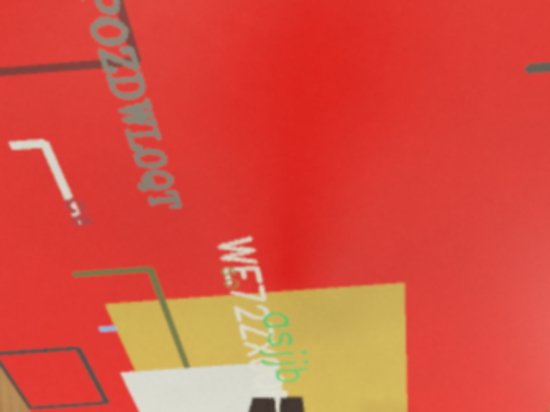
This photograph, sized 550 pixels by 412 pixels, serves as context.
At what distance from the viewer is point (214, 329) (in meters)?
0.14

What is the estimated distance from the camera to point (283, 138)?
0.11 meters

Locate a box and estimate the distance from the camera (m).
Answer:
[253, 148], 0.108 m

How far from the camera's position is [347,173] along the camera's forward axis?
0.11 m

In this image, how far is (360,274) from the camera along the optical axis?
4.92 inches

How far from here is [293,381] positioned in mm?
147

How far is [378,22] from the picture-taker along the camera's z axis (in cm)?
9.3
